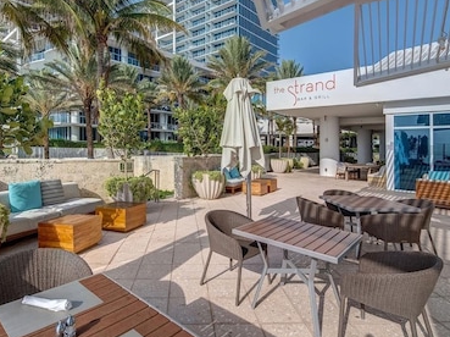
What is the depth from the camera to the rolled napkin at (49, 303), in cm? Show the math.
Edge pixels: (21, 301), (71, 306)
Real size parallel to the image plane ≈ 31.0 cm
Size in pixels = sqrt((71 - 21)^2 + (306 - 301)^2) = 50 px
Focal length ≈ 290 px
Distance from the camera = focal length * real size / size in pixels = 290 * 31.0 / 50 = 179.8 cm
